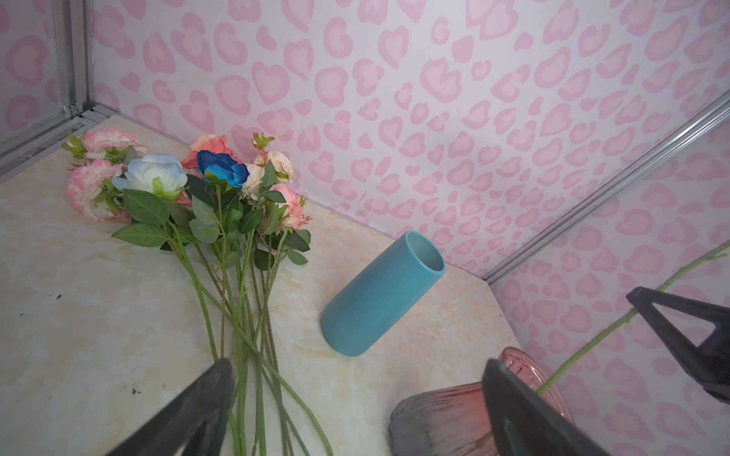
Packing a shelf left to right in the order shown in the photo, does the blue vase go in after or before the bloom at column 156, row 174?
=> After
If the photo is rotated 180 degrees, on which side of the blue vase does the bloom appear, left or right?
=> Right
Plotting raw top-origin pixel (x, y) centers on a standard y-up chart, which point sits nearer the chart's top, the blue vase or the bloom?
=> The blue vase
